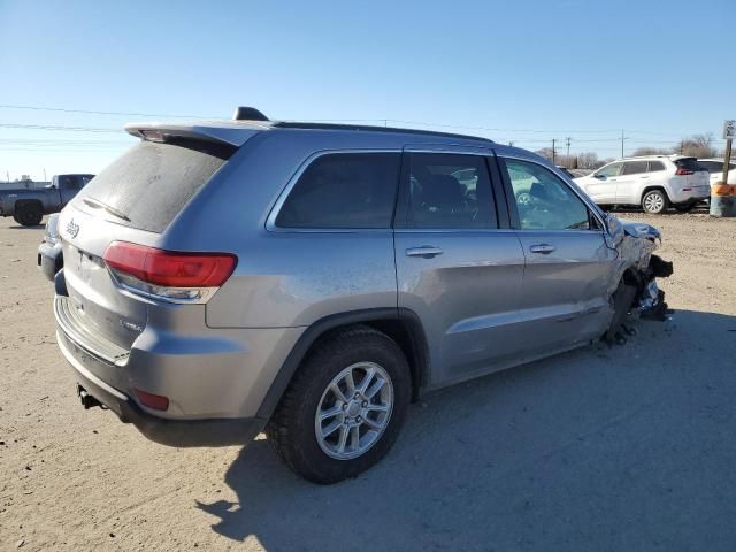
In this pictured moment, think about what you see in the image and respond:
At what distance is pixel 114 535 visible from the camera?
2615 mm

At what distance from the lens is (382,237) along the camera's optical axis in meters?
3.05

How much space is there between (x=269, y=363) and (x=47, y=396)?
239 centimetres

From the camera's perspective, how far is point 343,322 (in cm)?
287

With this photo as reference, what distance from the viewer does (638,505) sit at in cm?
282

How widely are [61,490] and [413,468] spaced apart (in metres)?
1.86

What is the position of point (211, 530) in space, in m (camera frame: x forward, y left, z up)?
(2.67, 0.73, -1.19)

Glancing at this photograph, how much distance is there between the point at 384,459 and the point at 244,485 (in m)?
0.80

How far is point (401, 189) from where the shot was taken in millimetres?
3260

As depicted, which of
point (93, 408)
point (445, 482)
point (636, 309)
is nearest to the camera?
point (445, 482)

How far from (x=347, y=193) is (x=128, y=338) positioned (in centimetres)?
130

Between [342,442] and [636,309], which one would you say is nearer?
[342,442]

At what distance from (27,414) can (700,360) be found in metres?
5.19

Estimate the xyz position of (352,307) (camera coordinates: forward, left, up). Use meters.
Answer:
(2.88, 0.08, -0.16)

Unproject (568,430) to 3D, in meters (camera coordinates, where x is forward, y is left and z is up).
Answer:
(3.60, -1.27, -0.98)

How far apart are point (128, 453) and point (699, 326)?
5382 millimetres

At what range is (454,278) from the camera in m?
3.35

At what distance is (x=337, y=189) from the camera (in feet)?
9.87

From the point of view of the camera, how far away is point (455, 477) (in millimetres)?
3096

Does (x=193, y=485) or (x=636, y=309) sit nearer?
(x=193, y=485)

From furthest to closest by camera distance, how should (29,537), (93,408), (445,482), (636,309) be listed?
(636,309)
(93,408)
(445,482)
(29,537)

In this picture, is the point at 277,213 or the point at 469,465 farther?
the point at 469,465

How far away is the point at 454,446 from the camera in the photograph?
3.43 meters
